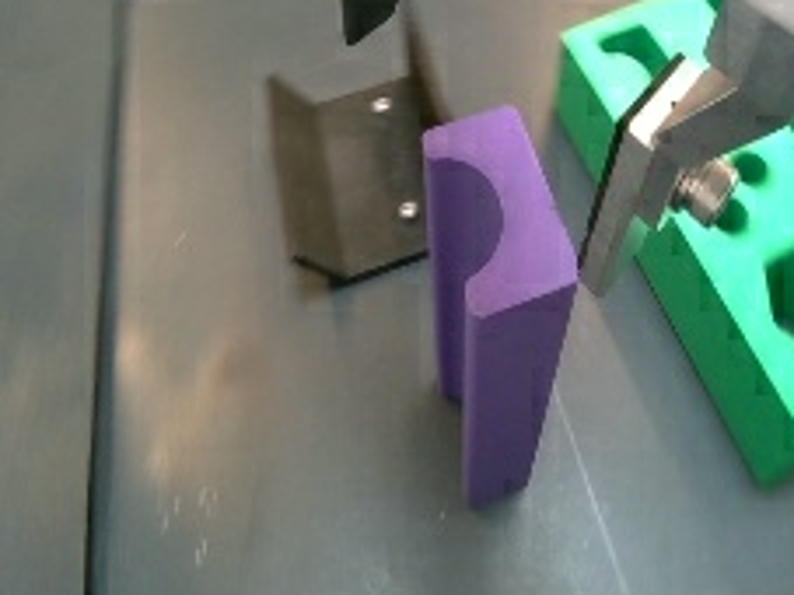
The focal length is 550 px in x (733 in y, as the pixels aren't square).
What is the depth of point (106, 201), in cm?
37.1
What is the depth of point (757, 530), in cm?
27.3
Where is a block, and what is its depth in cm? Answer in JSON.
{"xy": [505, 271], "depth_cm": 16.7}
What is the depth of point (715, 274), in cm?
28.1
